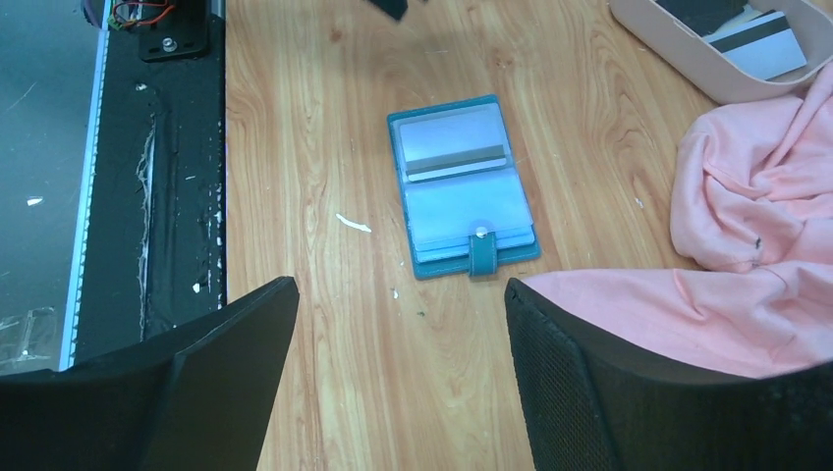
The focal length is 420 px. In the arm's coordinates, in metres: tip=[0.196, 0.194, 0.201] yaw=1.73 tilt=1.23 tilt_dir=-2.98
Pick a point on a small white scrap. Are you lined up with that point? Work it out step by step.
Small white scrap: at (348, 223)
Spot straight below the gripper: (407, 345)
Gap right in the picture ≈ -0.051 m
Gap up in the picture ≈ 0.101 m
Picture right, in the arm's axes = (cos(yaw), sin(yaw)) = (cos(1.73), sin(1.73)) = (-0.159, 0.987)
Picture up, in the arm's axes = (-sin(yaw), cos(yaw)) = (-0.987, -0.159)
Move = gap right × picture right + gap up × picture up = -0.051 × (-0.159, 0.987) + 0.101 × (-0.987, -0.159) = (-0.092, -0.066) m
New position = tip + move = (0.196, 0.194) + (-0.092, -0.066) = (0.104, 0.128) m
Distance to move = √((-0.092)² + (-0.066)²) = 0.113 m
Lined up (within 0.02 m)? 0.113 ≥ 0.02, so no
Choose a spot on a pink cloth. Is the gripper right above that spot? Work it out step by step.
Pink cloth: at (736, 319)
Spot straight below the gripper: (407, 345)
Gap right in the picture ≈ 0.228 m
Gap up in the picture ≈ 0.012 m
Picture right, in the arm's axes = (cos(yaw), sin(yaw)) = (cos(1.73), sin(1.73)) = (-0.159, 0.987)
Picture up, in the arm's axes = (-sin(yaw), cos(yaw)) = (-0.987, -0.159)
Move = gap right × picture right + gap up × picture up = 0.228 × (-0.159, 0.987) + 0.012 × (-0.987, -0.159) = (-0.048, 0.223) m
New position = tip + move = (0.196, 0.194) + (-0.048, 0.223) = (0.148, 0.417) m
Distance to move = √((-0.048)² + 0.223²) = 0.228 m
Lined up (within 0.02 m)? 0.228 ≥ 0.02, so no
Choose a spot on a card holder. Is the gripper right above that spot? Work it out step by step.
Card holder: at (470, 226)
Spot straight below the gripper: (407, 345)
Gap right in the picture ≈ 0.050 m
Gap up in the picture ≈ 0.090 m
Picture right, in the arm's axes = (cos(yaw), sin(yaw)) = (cos(1.73), sin(1.73)) = (-0.159, 0.987)
Picture up, in the arm's axes = (-sin(yaw), cos(yaw)) = (-0.987, -0.159)
Move = gap right × picture right + gap up × picture up = 0.050 × (-0.159, 0.987) + 0.090 × (-0.987, -0.159) = (-0.097, 0.035) m
New position = tip + move = (0.196, 0.194) + (-0.097, 0.035) = (0.099, 0.229) m
Distance to move = √((-0.097)² + 0.035²) = 0.103 m
Lined up (within 0.02 m)? 0.103 ≥ 0.02, so no
